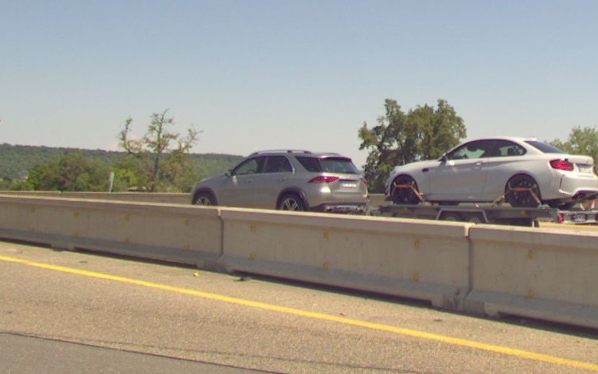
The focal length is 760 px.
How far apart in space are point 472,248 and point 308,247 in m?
2.31

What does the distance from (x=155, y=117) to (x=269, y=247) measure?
2726 inches

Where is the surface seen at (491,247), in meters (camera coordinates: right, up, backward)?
(1.75, -0.53, -6.83)

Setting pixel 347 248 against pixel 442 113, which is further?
pixel 442 113

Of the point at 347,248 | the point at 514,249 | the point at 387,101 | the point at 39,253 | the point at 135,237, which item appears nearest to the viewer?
the point at 514,249

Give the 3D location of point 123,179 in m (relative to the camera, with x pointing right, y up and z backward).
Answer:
(-16.32, 0.75, -75.39)

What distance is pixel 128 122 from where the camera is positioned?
252 ft

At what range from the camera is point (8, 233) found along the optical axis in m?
14.5

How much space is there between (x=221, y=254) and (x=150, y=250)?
5.24ft

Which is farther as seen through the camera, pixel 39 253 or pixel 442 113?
pixel 442 113

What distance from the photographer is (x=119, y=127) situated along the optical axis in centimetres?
7700

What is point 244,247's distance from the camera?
32.0ft

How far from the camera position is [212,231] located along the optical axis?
1020 cm

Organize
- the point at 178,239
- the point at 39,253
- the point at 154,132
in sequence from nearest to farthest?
1. the point at 178,239
2. the point at 39,253
3. the point at 154,132

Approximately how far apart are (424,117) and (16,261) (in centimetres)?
6085

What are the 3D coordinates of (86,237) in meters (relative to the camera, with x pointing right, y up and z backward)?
(-3.26, -0.74, -12.52)

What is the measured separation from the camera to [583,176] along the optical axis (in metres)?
12.6

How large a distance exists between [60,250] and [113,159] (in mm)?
65103

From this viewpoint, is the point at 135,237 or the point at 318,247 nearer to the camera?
the point at 318,247

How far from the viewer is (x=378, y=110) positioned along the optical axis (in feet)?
236

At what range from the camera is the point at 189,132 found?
78632 mm

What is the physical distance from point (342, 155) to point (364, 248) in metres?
8.97

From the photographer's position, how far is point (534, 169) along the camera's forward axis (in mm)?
13310
